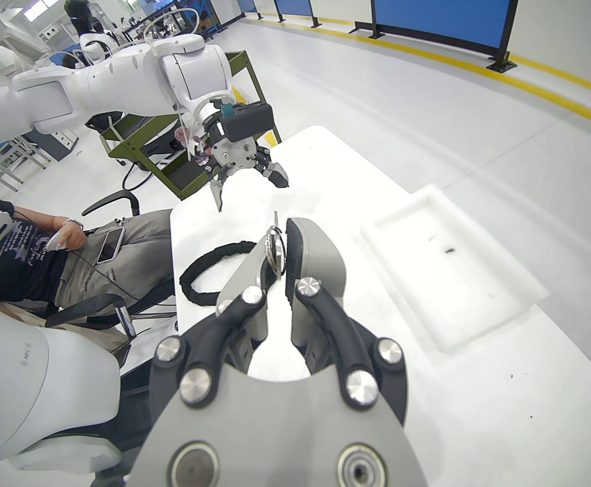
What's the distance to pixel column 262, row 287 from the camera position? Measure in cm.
Maybe 9.4 cm.
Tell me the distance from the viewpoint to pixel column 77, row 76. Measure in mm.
About 342 mm from the camera.
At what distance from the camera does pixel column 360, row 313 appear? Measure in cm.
Around 38.5 cm.
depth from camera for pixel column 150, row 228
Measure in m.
It's 0.845 m away.
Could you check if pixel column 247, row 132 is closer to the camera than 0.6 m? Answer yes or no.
Yes
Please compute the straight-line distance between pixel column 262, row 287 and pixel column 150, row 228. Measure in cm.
It comes to 91.8 cm.
